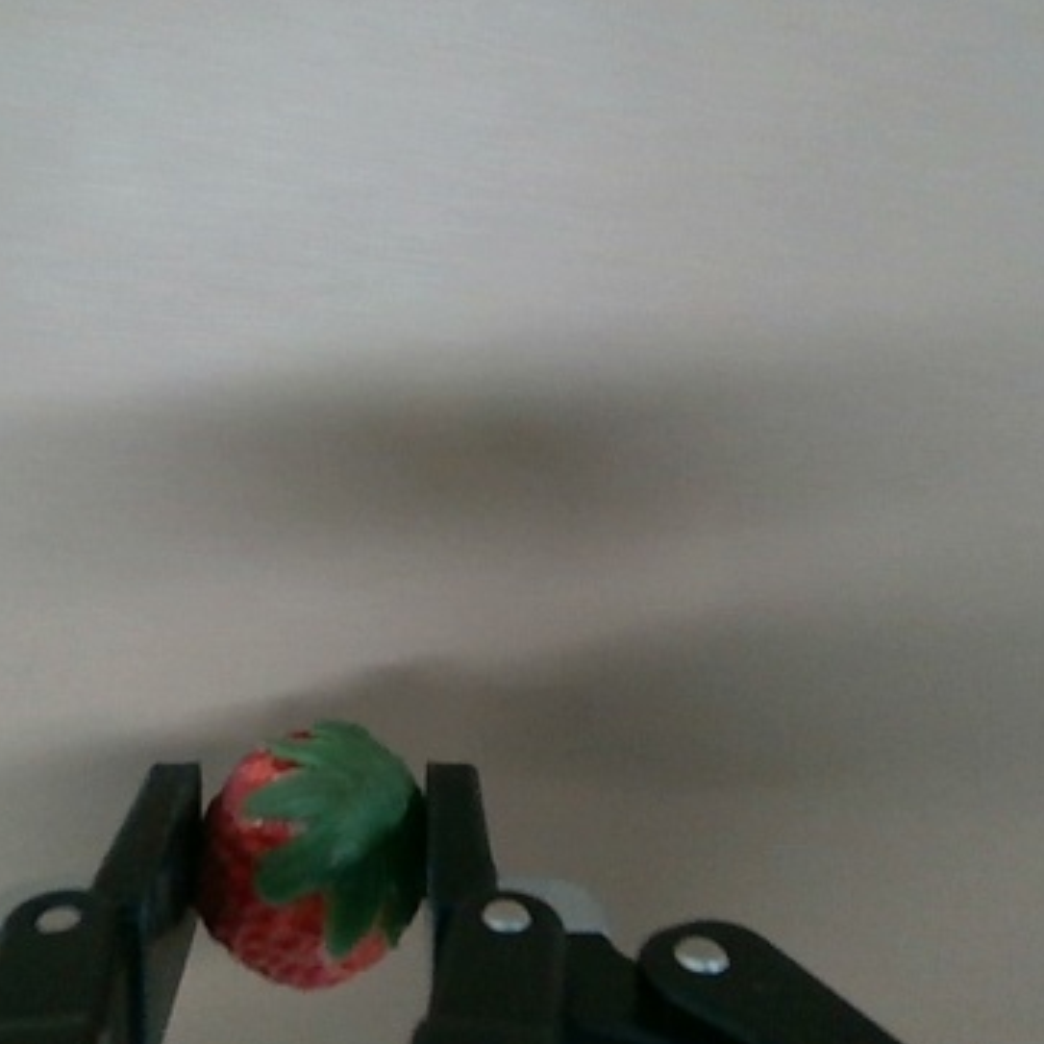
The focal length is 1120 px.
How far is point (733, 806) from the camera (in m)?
0.194
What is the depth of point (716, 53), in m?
0.180
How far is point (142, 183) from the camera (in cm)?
18.6
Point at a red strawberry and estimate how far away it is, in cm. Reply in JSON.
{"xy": [315, 829], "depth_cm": 14.2}
